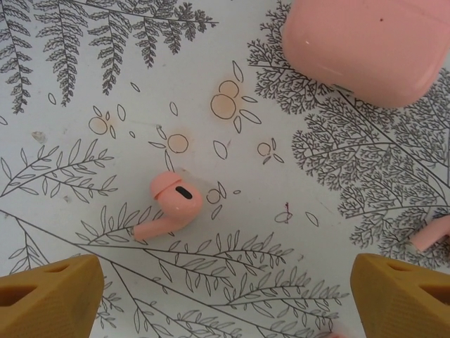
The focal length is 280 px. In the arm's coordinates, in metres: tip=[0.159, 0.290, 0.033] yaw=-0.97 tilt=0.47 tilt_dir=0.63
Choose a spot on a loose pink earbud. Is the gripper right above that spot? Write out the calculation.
Loose pink earbud: at (172, 204)
Where the gripper would land: (228, 250)
Error right in the image ≈ -0.021 m
Error up in the image ≈ 0.021 m
Image right, in the arm's axes = (cos(yaw), sin(yaw)) = (cos(-0.97), sin(-0.97)) = (0.565, -0.825)
Image up, in the arm's axes = (-sin(yaw), cos(yaw)) = (0.825, 0.565)
Move = error right × image right + error up × image up = -0.021 × (0.565, -0.825) + 0.021 × (0.825, 0.565) = (0.005, 0.029) m
Target = tip + move = (0.159, 0.290) + (0.005, 0.029) = (0.164, 0.319) m
Distance to move = √(0.005² + 0.029²) = 0.029 m
Lined up (within 0.02 m)? 0.029 ≥ 0.02, so no
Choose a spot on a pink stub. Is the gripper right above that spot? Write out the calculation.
Pink stub: at (432, 234)
Where the gripper would land: (228, 250)
Error right in the image ≈ 0.082 m
Error up in the image ≈ 0.007 m
Image right, in the arm's axes = (cos(yaw), sin(yaw)) = (cos(-0.97), sin(-0.97)) = (0.565, -0.825)
Image up, in the arm's axes = (-sin(yaw), cos(yaw)) = (0.825, 0.565)
Move = error right × image right + error up × image up = 0.082 × (0.565, -0.825) + 0.007 × (0.825, 0.565) = (0.052, -0.064) m
Target = tip + move = (0.159, 0.290) + (0.052, -0.064) = (0.211, 0.226) m
Distance to move = √(0.052² + (-0.064)²) = 0.082 m
Lined up (within 0.02 m)? 0.082 ≥ 0.02, so no
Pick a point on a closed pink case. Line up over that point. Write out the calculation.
Closed pink case: at (365, 46)
Where the gripper would land: (228, 250)
Error right in the image ≈ 0.049 m
Error up in the image ≈ 0.077 m
Image right, in the arm's axes = (cos(yaw), sin(yaw)) = (cos(-0.97), sin(-0.97)) = (0.565, -0.825)
Image up, in the arm's axes = (-sin(yaw), cos(yaw)) = (0.825, 0.565)
Move = error right × image right + error up × image up = 0.049 × (0.565, -0.825) + 0.077 × (0.825, 0.565) = (0.091, 0.003) m
Target = tip + move = (0.159, 0.290) + (0.091, 0.003) = (0.250, 0.293) m
Distance to move = √(0.091² + 0.003²) = 0.091 m
Already lined up (within 0.02 m)? 0.091 ≥ 0.02, so no
